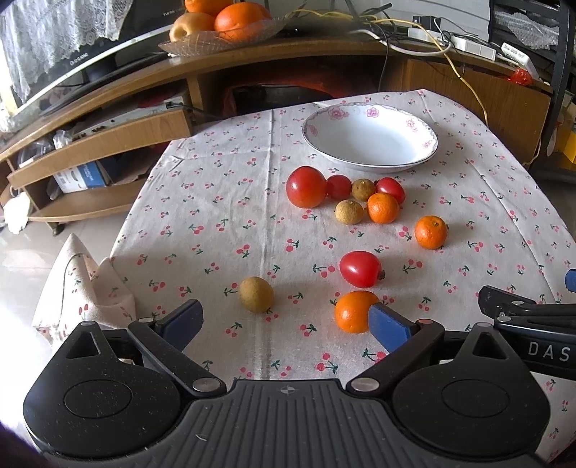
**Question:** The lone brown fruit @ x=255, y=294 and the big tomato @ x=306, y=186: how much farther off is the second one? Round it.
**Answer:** approximately 6 centimeters

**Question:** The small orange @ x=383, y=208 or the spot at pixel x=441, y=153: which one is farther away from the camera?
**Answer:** the spot at pixel x=441, y=153

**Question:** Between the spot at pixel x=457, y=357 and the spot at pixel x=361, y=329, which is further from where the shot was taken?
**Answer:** the spot at pixel x=361, y=329

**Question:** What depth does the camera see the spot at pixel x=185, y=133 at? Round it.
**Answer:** approximately 44 centimeters

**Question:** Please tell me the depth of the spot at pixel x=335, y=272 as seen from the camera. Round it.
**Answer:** approximately 23 centimeters

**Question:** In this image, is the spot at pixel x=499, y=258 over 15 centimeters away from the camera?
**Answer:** yes

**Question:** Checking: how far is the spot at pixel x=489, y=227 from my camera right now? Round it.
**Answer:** approximately 24 centimeters

